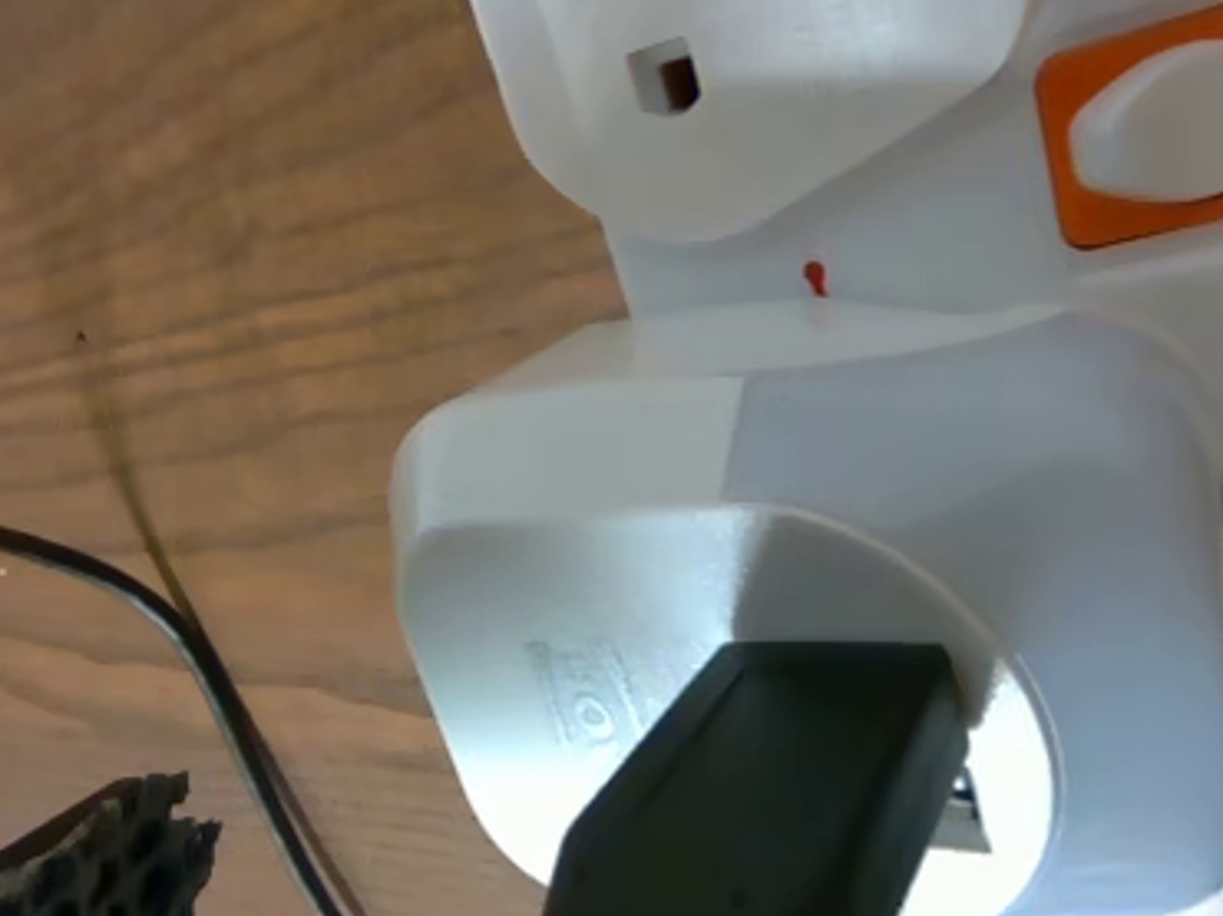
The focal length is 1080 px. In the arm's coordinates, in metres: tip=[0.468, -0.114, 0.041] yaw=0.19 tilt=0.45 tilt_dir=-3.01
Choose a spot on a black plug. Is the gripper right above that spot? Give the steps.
Black plug: pixel (768, 821)
Where the gripper would land: (857, 564)
Gap right in the picture ~ 0.018 m (measured in the arm's xy plane; from this camera angle, the point appears left of the landing spot)
Gap up in the picture ~ 0.030 m (measured in the arm's xy plane; from this camera angle, the point appears below the landing spot)
Picture right, in the arm's axes = (cos(yaw), sin(yaw)) = (cos(0.19), sin(0.19)) = (0.982, 0.189)
Picture up, in the arm's axes = (-sin(yaw), cos(yaw)) = (-0.189, 0.982)
Move = gap right * picture right + gap up * picture up = 0.018 * (0.982, 0.189) + 0.030 * (-0.189, 0.982) = (0.012, 0.033) m
New position = tip + move = (0.468, -0.114) + (0.012, 0.033) = (0.480, -0.081) m
Length of the move = sqrt(0.012**2 + 0.033**2) = 0.035 m
Lined up (within 0.02 m)? 0.035 >= 0.02, so no
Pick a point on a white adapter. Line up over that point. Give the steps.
White adapter: pixel (824, 610)
Where the gripper would land: (857, 564)
Gap right in the picture ~ 0.015 m (measured in the arm's xy plane; from this camera angle, the point appears left of the landing spot)
Gap up in the picture ~ 0.032 m (measured in the arm's xy plane; from this camera angle, the point appears below the landing spot)
Picture right, in the arm's axes = (cos(yaw), sin(yaw)) = (cos(0.19), sin(0.19)) = (0.982, 0.189)
Picture up, in the arm's axes = (-sin(yaw), cos(yaw)) = (-0.189, 0.982)
Move = gap right * picture right + gap up * picture up = 0.015 * (0.982, 0.189) + 0.032 * (-0.189, 0.982) = (0.009, 0.034) m
New position = tip + move = (0.468, -0.114) + (0.009, 0.034) = (0.477, -0.080) m
Length of the move = sqrt(0.009**2 + 0.034**2) = 0.035 m
Lined up to begin with (within 0.02 m)? 0.035 >= 0.02, so no
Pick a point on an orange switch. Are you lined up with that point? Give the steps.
Orange switch: pixel (1201, 120)
Where the gripper would land: (857, 564)
Gap right in the picture ~ 0.031 m
Gap up in the picture ~ 0.059 m
Picture right, in the arm's axes = (cos(yaw), sin(yaw)) = (cos(0.19), sin(0.19)) = (0.982, 0.189)
Picture up, in the arm's axes = (-sin(yaw), cos(yaw)) = (-0.189, 0.982)
Move = gap right * picture right + gap up * picture up = 0.031 * (0.982, 0.189) + 0.059 * (-0.189, 0.982) = (0.019, 0.064) m
New position = tip + move = (0.468, -0.114) + (0.019, 0.064) = (0.487, -0.050) m
Length of the move = sqrt(0.019**2 + 0.064**2) = 0.067 m
Lined up (within 0.02 m)? 0.067 >= 0.02, so no
